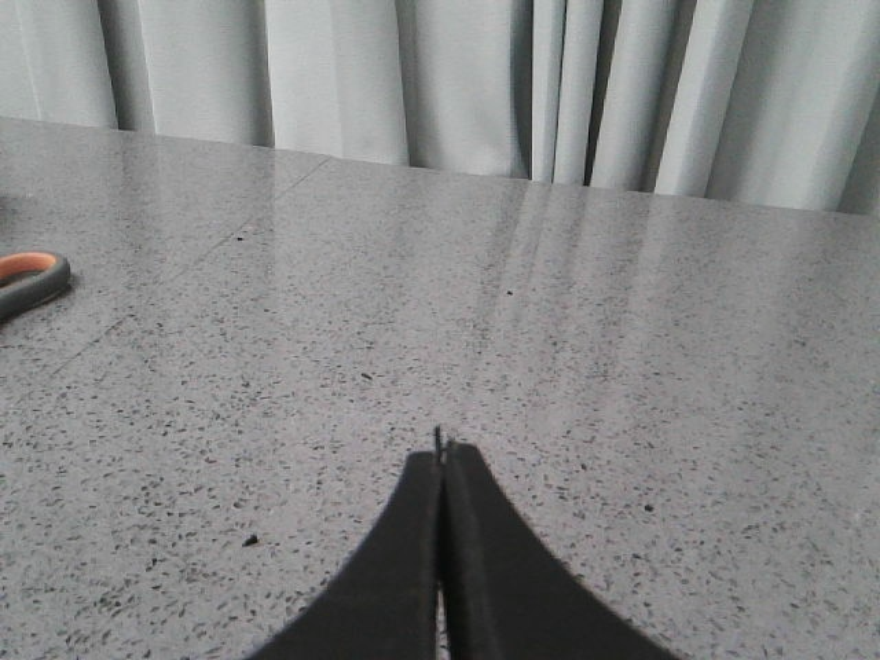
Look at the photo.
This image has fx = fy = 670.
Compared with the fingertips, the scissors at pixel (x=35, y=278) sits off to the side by 7.7 in left.
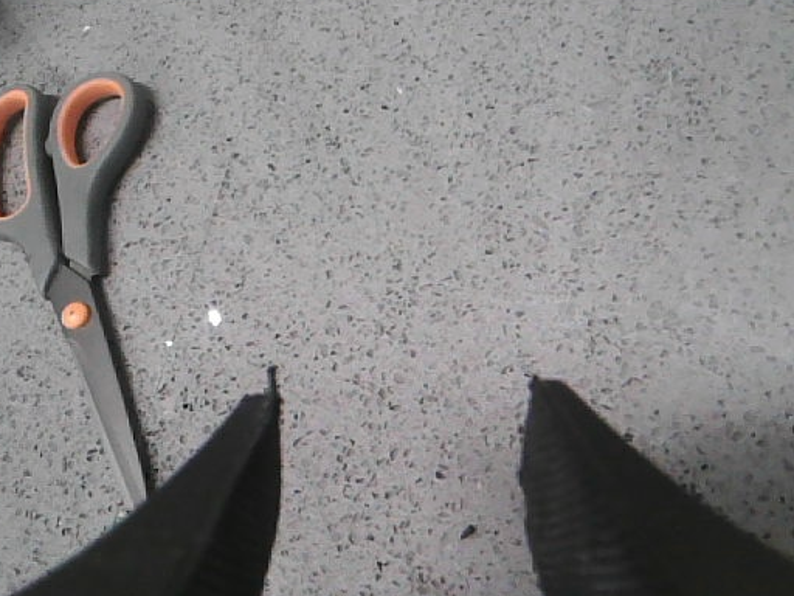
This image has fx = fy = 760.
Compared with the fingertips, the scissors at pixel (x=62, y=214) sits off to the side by 5.1 in left.
